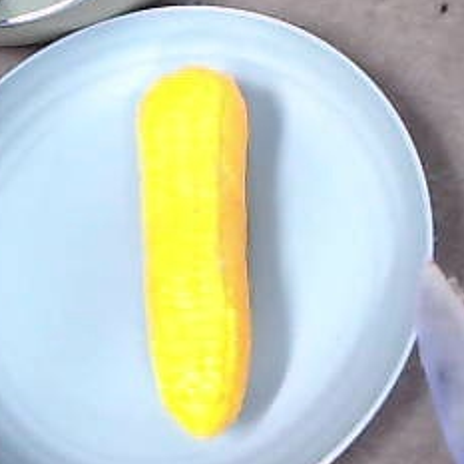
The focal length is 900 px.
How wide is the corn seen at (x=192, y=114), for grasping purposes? 0.035 metres.
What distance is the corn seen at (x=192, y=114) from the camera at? 0.323 metres.
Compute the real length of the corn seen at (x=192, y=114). 0.129 metres.
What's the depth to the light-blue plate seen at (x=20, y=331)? 0.346 metres.
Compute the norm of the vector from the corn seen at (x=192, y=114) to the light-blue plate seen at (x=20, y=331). 0.107 metres.
